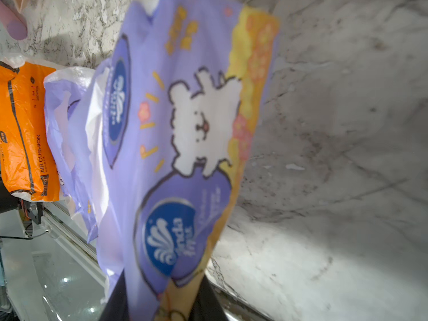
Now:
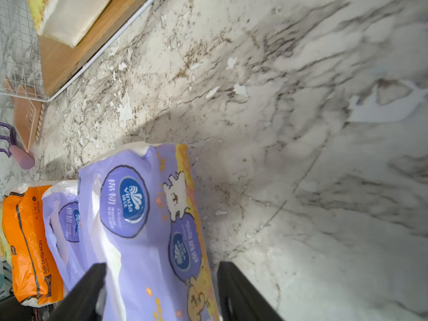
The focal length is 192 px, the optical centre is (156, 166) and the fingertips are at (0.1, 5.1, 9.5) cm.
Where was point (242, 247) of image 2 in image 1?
[304, 211]
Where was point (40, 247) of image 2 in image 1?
[37, 142]
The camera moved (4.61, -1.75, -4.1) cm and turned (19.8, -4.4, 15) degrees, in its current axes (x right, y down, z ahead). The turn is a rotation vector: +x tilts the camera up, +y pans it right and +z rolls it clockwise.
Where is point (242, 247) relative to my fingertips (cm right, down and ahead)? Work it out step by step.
Same point in image 1: (304, 211)
Lens distortion: small
With the camera's turn undone = (304, 211) rotated by (-19.8, 4.4, -15) degrees = (367, 242)
Shift in x = 367 - 242 = 125 px
Pixels from centre = 367 - 156 = 211 px
Depth = (focal length * move right - pixels from centre * move ahead) / shift = (192 * 4.61 - 211 * (-4.1)) / 125 = (885.12 - (-865.1)) / 125 = 1750.22 / 125 = 14.0 cm
Right of the camera ~ 6.2 cm
Down from the camera ~ 5.5 cm
From the fingertips = (right, down, depth) - fingertips = (6.2, 5.5, 14.0) - (0.1, 5.1, 9.5) = (6.1, 0.4, 4.5) cm
Is that point where the fingertips would close? no
